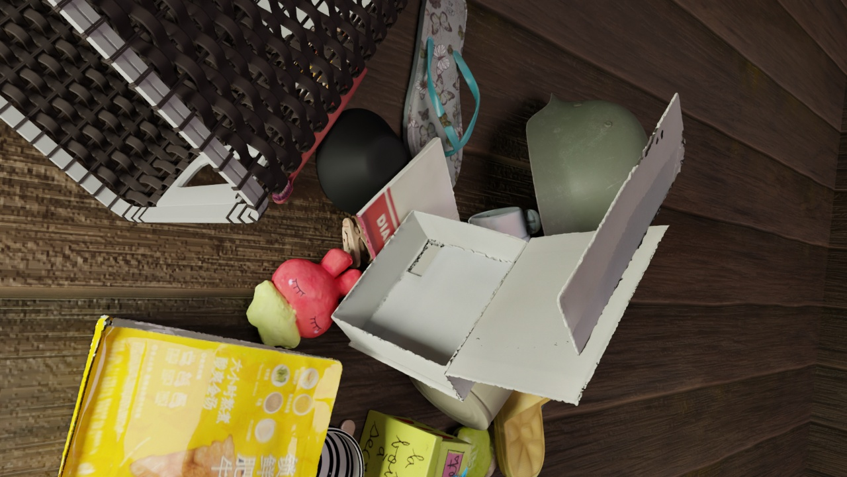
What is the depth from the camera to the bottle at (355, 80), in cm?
63.3
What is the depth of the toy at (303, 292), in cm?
64.7
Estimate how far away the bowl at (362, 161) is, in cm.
69.0
